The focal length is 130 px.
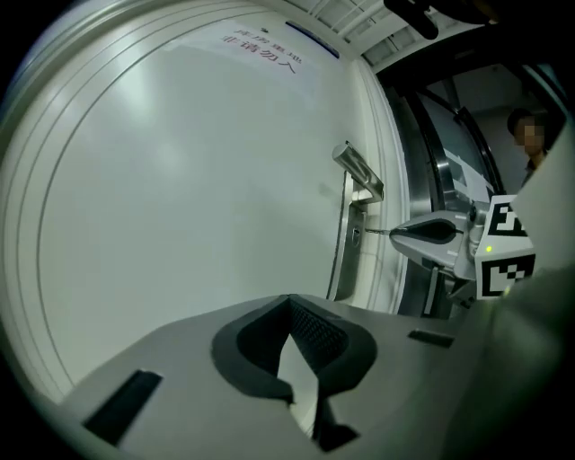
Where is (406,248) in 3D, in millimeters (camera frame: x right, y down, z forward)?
(159, 25, 148)

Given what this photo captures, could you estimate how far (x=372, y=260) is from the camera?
0.238m

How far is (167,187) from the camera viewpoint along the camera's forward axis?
0.105 meters

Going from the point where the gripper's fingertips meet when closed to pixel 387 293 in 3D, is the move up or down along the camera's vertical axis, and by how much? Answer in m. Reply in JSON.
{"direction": "down", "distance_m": 0.085}

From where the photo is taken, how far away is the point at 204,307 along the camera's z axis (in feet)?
0.383

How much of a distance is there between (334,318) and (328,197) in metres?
0.185

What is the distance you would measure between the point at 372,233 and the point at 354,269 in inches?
3.34

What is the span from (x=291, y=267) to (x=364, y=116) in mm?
490

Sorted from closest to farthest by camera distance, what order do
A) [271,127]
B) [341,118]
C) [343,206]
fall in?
[271,127], [343,206], [341,118]

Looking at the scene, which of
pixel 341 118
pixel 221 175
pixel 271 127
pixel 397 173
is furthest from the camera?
pixel 397 173

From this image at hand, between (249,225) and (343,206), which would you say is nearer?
(249,225)

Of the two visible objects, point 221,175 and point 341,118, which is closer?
point 221,175

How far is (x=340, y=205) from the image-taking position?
0.756 ft

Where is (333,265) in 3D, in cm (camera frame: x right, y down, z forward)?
(7.5, 5.9, 21.5)

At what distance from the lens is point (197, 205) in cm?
12.1

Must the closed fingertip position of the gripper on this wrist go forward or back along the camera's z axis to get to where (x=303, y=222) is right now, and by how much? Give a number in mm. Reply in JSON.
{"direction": "forward", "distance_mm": 77}

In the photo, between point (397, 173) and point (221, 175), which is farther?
point (397, 173)

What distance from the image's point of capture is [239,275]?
5.51 inches

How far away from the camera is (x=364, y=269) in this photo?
0.784 ft

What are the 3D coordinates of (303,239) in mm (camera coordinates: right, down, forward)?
(20, 13, 186)

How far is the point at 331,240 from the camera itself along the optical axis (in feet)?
0.706

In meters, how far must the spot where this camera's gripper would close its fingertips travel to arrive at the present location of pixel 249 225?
0.088

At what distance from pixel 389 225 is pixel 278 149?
269 mm

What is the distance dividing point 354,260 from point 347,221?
73 millimetres

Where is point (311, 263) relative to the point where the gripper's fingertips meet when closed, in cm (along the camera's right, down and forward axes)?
(2.5, -0.4, 8.2)

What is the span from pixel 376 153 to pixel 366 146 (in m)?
0.036

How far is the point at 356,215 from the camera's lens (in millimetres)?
232
